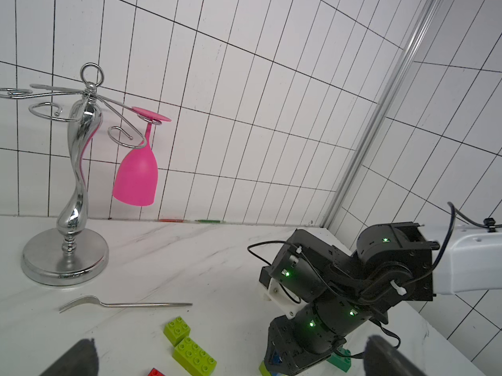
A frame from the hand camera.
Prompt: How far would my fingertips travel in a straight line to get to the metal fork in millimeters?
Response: Approx. 440 mm

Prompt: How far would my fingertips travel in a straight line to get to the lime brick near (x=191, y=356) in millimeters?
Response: Approx. 364 mm

